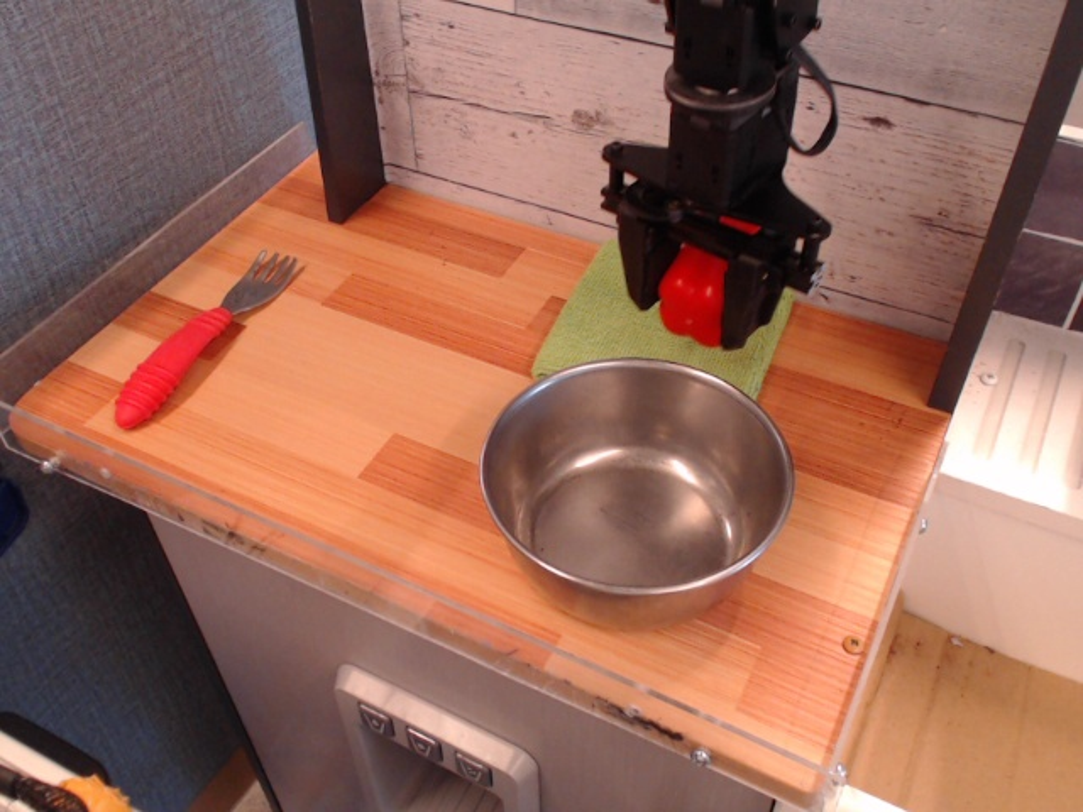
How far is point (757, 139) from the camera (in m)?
0.387
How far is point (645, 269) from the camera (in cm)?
44.2
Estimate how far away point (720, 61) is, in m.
0.356
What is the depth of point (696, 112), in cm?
36.4
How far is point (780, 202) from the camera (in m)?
0.396
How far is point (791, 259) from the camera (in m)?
0.400
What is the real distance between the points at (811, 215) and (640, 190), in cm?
7.3
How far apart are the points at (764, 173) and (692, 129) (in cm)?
4.2
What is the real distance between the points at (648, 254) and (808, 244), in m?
0.075
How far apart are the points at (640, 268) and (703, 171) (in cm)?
6.1
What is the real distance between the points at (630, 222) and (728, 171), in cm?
5.6
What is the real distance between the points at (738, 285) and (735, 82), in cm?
8.2
